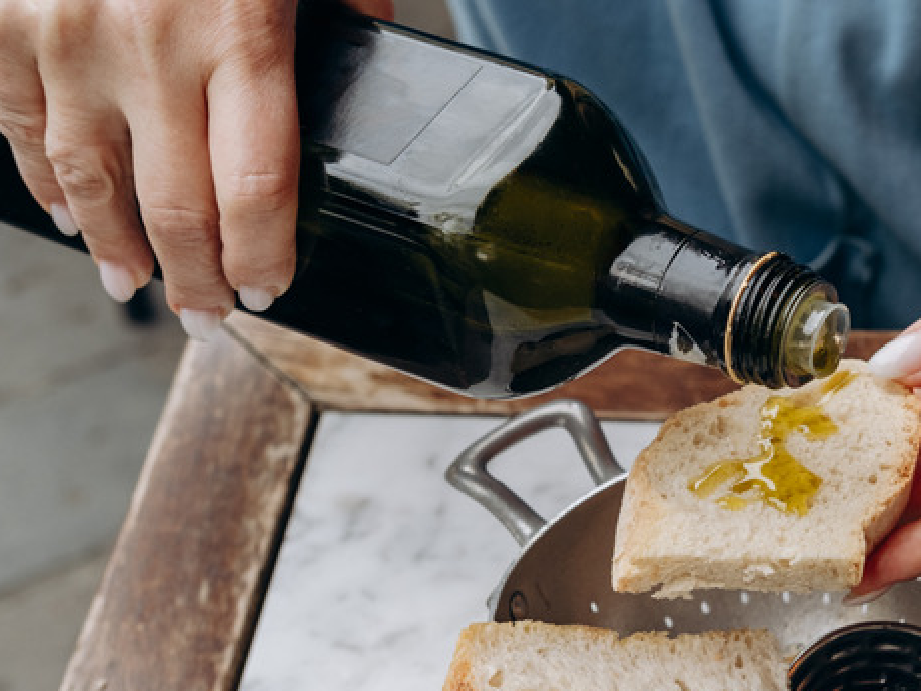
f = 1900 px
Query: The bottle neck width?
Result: Approximately 3.2 cm.
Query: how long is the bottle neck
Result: Approximately 6.6 cm.
